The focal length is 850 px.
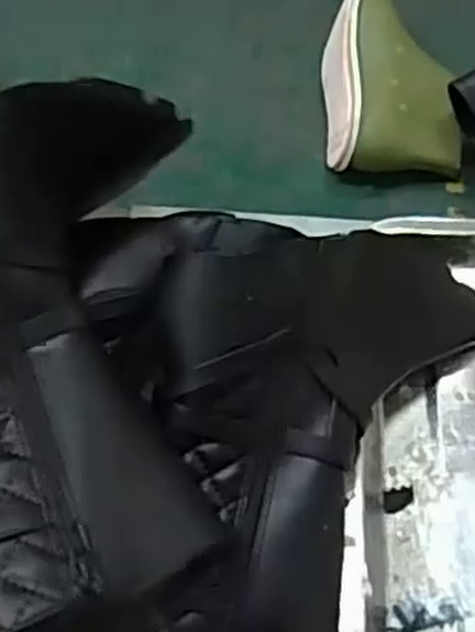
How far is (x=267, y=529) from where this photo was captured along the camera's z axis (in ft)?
1.338

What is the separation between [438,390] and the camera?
0.479 metres

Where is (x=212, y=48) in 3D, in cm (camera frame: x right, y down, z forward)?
(-2.0, -21.6, 66.9)

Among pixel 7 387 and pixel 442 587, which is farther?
pixel 442 587

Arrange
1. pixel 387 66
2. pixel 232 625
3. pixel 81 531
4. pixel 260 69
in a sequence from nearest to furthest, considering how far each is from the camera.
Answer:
pixel 81 531
pixel 232 625
pixel 387 66
pixel 260 69

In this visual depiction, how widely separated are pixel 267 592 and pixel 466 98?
1.123 ft

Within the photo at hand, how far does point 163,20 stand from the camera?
68.0 centimetres

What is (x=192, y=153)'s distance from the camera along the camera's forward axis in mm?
630

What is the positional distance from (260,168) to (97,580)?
0.348 m

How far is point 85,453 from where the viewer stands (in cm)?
38.0

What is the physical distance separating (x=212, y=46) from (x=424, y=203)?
0.220 m

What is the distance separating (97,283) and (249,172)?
7.98 inches

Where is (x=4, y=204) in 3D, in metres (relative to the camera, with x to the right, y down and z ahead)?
(-0.100, -0.048, 0.369)

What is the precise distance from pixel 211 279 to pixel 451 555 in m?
0.184

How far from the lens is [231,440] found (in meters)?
0.414

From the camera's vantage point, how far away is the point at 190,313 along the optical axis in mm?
414

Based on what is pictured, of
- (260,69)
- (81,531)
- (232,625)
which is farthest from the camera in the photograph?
(260,69)

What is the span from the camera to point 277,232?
1.474ft

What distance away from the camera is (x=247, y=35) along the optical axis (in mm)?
671

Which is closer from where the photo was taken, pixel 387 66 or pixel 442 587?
pixel 442 587

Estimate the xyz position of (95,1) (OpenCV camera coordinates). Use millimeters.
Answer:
(-118, -259, 683)

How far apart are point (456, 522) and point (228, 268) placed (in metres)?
0.176
